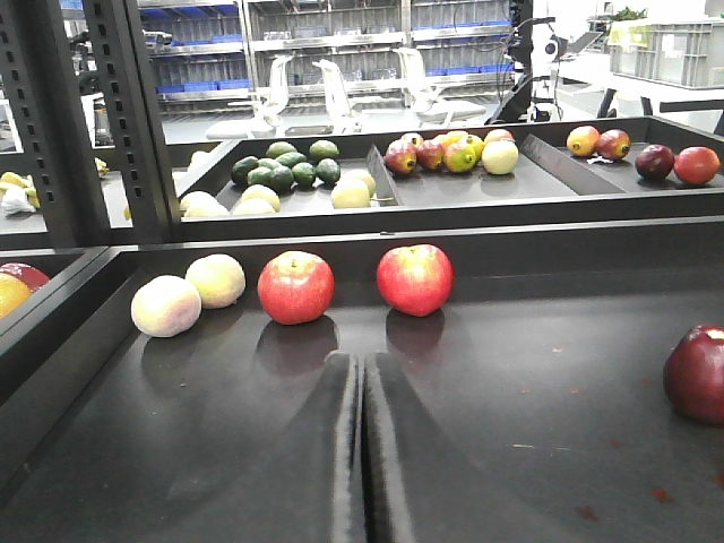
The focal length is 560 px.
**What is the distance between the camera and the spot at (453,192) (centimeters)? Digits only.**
121.3

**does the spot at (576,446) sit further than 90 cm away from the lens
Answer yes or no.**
No

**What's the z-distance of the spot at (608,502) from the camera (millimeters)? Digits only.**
431

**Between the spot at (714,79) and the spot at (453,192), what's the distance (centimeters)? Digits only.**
126.6

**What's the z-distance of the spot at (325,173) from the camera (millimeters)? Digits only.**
1311

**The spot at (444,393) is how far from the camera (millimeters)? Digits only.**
571

